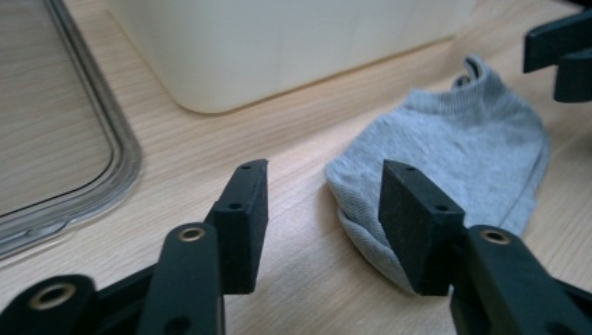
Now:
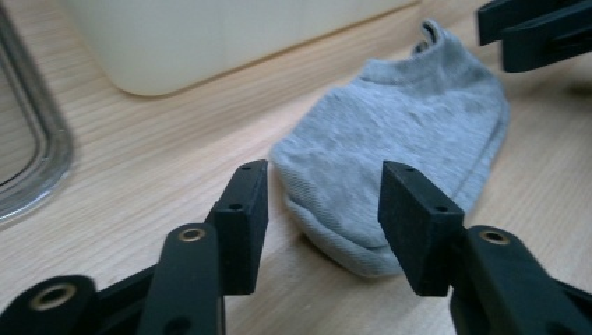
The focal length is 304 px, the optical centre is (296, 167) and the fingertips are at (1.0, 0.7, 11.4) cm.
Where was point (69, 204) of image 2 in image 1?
[137, 209]
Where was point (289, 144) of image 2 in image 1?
[341, 165]
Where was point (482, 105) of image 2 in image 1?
[523, 138]
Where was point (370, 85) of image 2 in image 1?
[414, 114]
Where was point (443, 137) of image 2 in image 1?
[487, 166]
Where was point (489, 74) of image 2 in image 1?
[526, 109]
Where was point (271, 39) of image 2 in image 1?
[320, 67]
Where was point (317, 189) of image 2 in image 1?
[373, 208]
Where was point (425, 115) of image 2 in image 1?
[468, 144]
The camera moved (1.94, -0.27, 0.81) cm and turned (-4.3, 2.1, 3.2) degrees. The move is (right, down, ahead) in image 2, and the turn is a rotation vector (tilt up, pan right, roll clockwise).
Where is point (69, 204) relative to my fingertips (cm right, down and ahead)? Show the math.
Match in image 1: (137, 209)
Lens distortion: small
Corrected for the turn = (137, 209) rotated by (4.3, -2.1, -3.2) degrees = (126, 196)
Parallax in x = 126 - 69 = 57 px
Pixels from centre = 126 - 296 = -170 px
Depth = (focal length * move right - pixels from centre * move ahead) / parallax = (304 * 1.94 - (-170) * 0.81) / 57 = (589.76 - (-137.7)) / 57 = 727.46 / 57 = 12.8 cm
Right of the camera = (x - centre x) * depth / focal length = (69 - 296) * 12.8 / 304 = -9.6 cm
Down from the camera = (y - centre y) * depth / focal length = (204 - 167) * 12.8 / 304 = 1.6 cm
Offset = (right, down, depth) - fingertips = (-9.6, 1.6, 12.8) - (1.0, 0.7, 11.4) = (-10.6, 0.9, 1.4) cm
Between the fingers? no
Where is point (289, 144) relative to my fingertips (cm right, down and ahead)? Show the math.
Match in image 1: (341, 165)
Lens distortion: small
Corrected for the turn = (341, 165) rotated by (4.3, -2.1, -3.2) degrees = (329, 140)
Parallax in x = 329 - 289 = 40 px
Pixels from centre = 329 - 296 = 33 px
Depth = (focal length * move right - pixels from centre * move ahead) / parallax = (304 * 1.94 - 33 * 0.81) / 40 = (589.76 - 26.73) / 40 = 563.03 / 40 = 14.1 cm
Right of the camera = (x - centre x) * depth / focal length = (289 - 296) * 14.1 / 304 = -0.3 cm
Down from the camera = (y - centre y) * depth / focal length = (144 - 167) * 14.1 / 304 = -1.1 cm
Offset = (right, down, depth) - fingertips = (-0.3, -1.1, 14.1) - (1.0, 0.7, 11.4) = (-1.3, -1.8, 2.7) cm
Between the fingers? no
